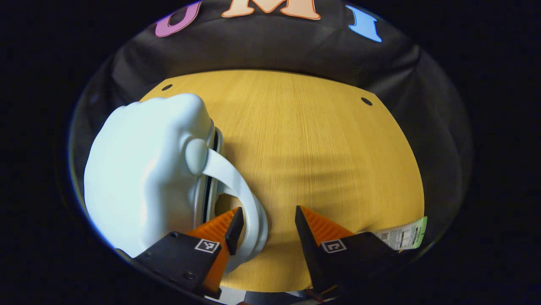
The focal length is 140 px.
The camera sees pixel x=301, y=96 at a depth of 367 mm.
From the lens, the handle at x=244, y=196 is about 136 mm away.
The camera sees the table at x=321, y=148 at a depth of 272 mm.
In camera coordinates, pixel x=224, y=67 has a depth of 430 mm.
